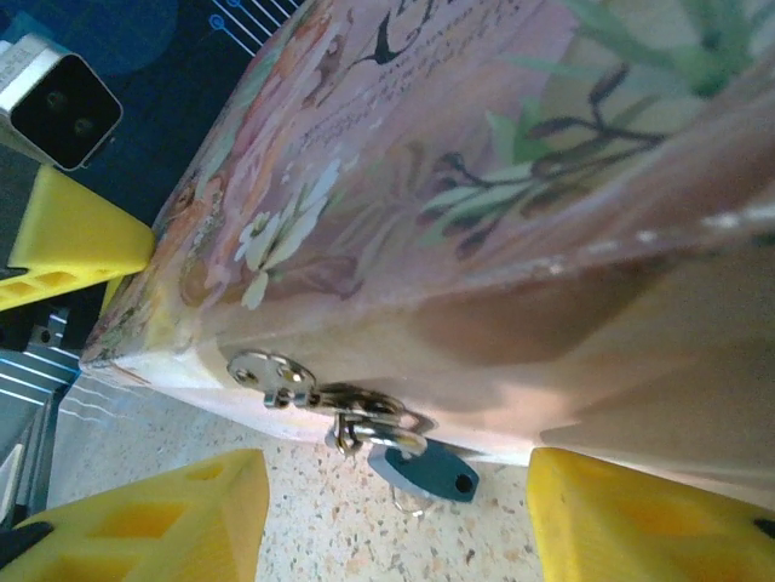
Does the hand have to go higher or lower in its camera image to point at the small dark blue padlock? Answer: Down
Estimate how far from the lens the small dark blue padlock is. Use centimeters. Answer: 12cm
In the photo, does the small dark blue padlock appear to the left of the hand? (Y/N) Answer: N
